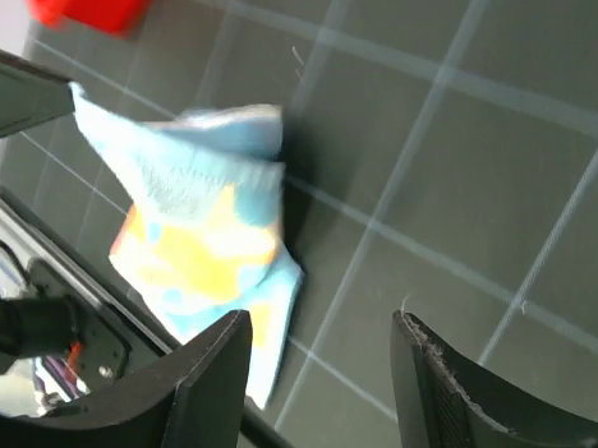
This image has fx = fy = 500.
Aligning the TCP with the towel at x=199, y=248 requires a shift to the left.
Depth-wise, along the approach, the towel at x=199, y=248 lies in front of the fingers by 0.173 m.
